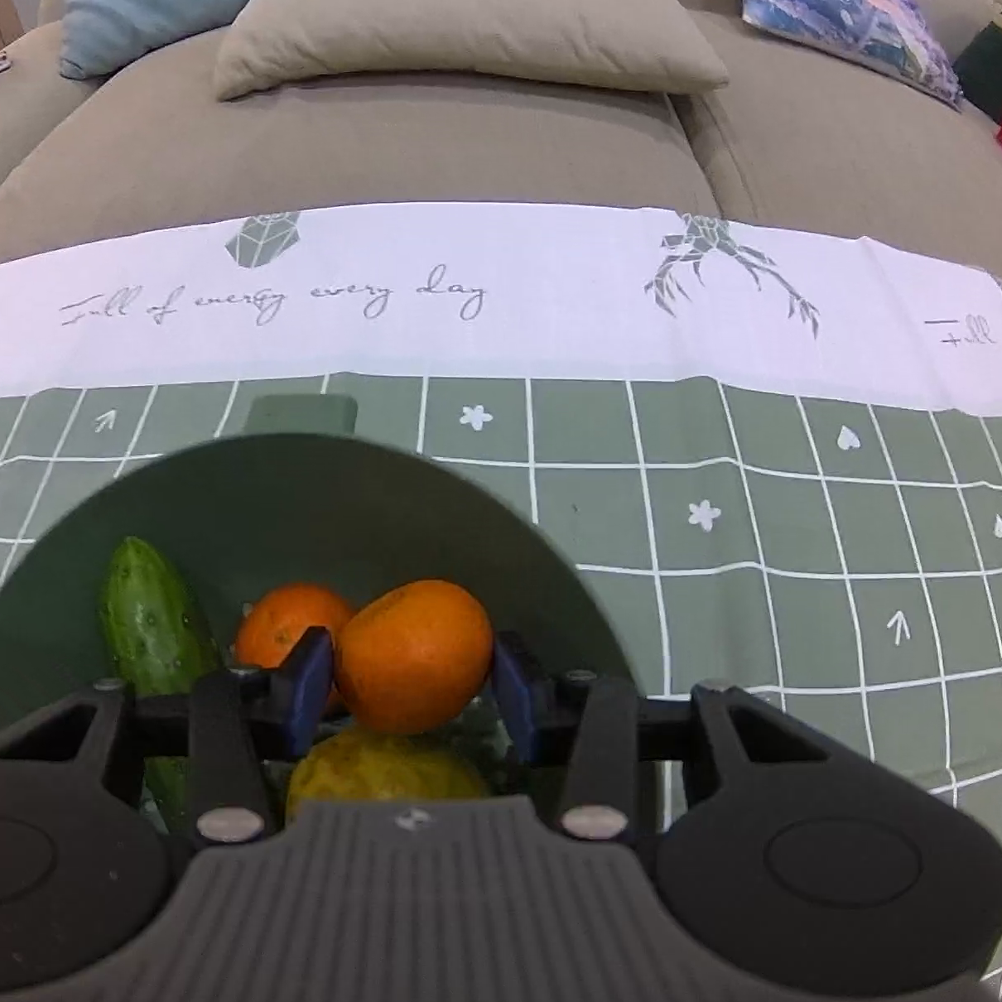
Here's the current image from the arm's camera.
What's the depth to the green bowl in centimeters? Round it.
The camera is 19 cm from the green bowl.
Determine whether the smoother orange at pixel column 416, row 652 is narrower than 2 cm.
Nope.
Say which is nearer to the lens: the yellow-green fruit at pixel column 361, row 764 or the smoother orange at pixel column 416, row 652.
The smoother orange is closer.
